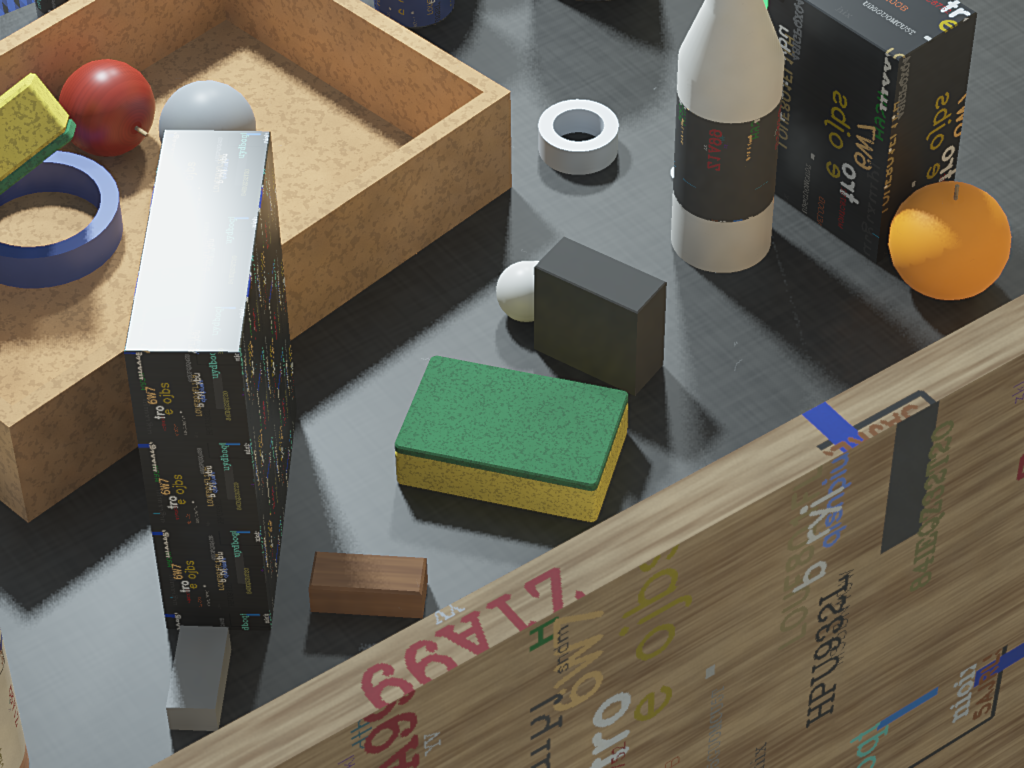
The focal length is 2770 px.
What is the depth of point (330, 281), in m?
1.608
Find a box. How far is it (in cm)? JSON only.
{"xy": [869, 108], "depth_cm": 158.0}
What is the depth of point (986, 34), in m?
1.802
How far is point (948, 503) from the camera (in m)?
0.900
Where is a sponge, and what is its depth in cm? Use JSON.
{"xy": [512, 438], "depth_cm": 150.7}
